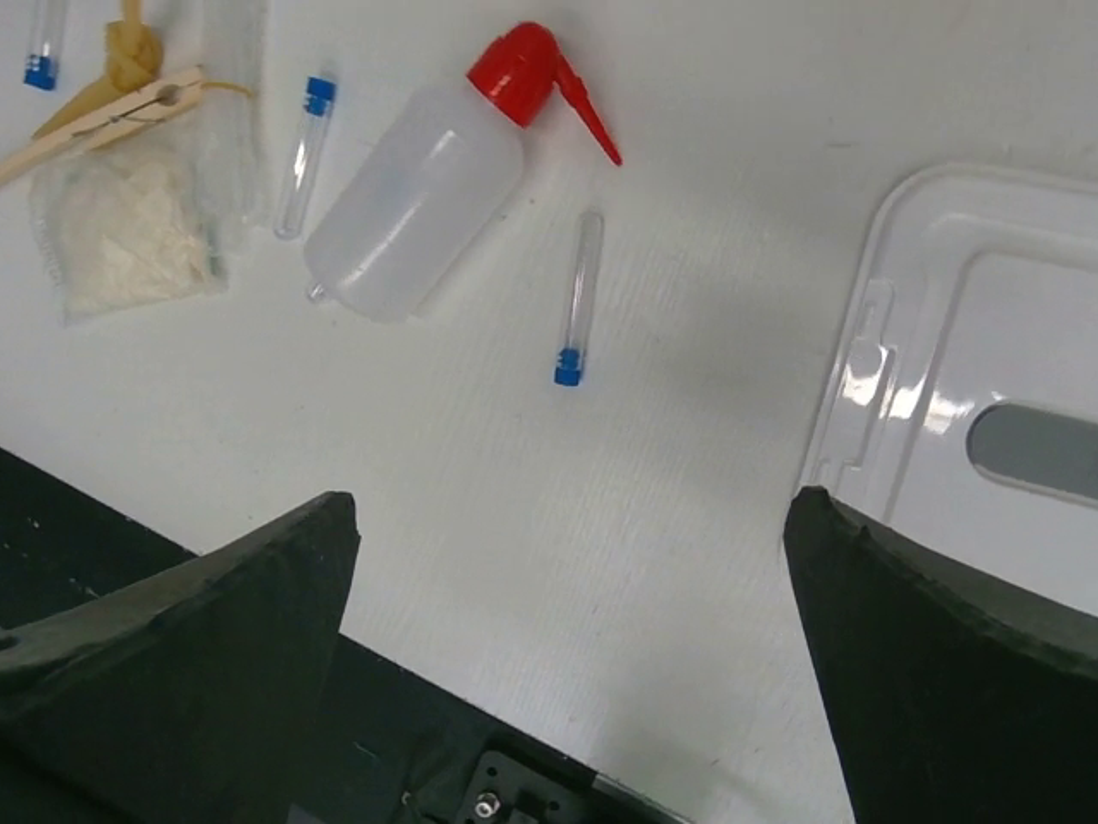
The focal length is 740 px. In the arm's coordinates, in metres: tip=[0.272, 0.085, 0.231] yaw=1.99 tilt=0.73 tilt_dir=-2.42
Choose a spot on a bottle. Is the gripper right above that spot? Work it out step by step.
Bottle: pixel (433, 184)
Spot straight below the gripper: (696, 372)
Gap right in the image ≈ -0.111 m
Gap up in the image ≈ 0.085 m
Image right, in the arm's axes = (cos(yaw), sin(yaw)) = (cos(1.99), sin(1.99)) = (-0.407, 0.913)
Image up, in the arm's axes = (-sin(yaw), cos(yaw)) = (-0.913, -0.407)
Move = gap right · image right + gap up · image up = -0.111 · (-0.407, 0.913) + 0.085 · (-0.913, -0.407) = (-0.032, -0.136) m
New position = tip + move = (0.272, 0.085) + (-0.032, -0.136) = (0.240, -0.051) m
Distance to move = √((-0.032)² + (-0.136)²) = 0.140 m
Lined up (within 0.02 m)? 0.140 ≥ 0.02, so no
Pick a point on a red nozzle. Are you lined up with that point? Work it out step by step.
Red nozzle: pixel (524, 67)
Spot straight below the gripper: (696, 372)
Gap right in the image ≈ -0.072 m
Gap up in the image ≈ 0.134 m
Image right, in the arm's axes = (cos(yaw), sin(yaw)) = (cos(1.99), sin(1.99)) = (-0.407, 0.913)
Image up, in the arm's axes = (-sin(yaw), cos(yaw)) = (-0.913, -0.407)
Move = gap right · image right + gap up · image up = -0.072 · (-0.407, 0.913) + 0.134 · (-0.913, -0.407) = (-0.093, -0.120) m
New position = tip + move = (0.272, 0.085) + (-0.093, -0.120) = (0.179, -0.035) m
Distance to move = √((-0.093)² + (-0.120)²) = 0.152 m
Lined up (within 0.02 m)? 0.152 ≥ 0.02, so no
